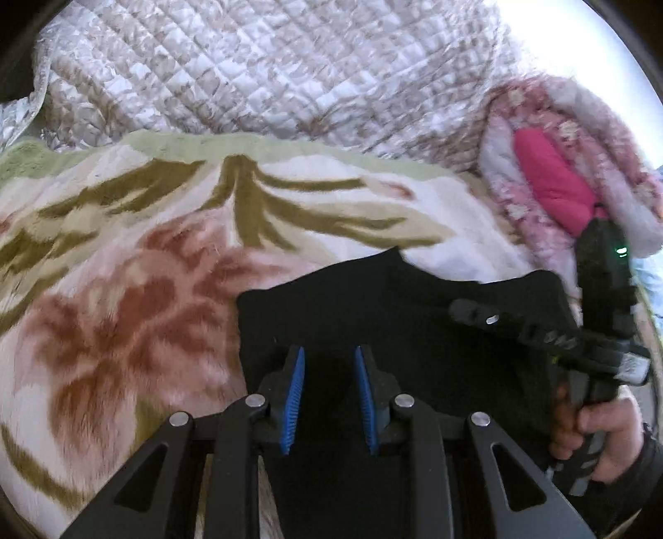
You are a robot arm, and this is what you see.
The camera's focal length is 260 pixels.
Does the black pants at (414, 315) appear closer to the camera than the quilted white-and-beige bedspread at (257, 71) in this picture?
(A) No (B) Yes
B

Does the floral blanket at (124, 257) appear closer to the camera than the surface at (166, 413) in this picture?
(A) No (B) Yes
A

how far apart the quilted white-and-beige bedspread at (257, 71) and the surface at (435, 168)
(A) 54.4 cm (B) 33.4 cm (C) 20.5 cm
B

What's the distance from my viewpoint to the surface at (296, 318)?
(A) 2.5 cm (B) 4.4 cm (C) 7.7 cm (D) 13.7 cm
D

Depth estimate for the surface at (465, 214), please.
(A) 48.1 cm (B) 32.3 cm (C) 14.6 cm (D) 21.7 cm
B

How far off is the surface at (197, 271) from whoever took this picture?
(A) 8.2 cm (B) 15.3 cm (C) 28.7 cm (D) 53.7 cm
B

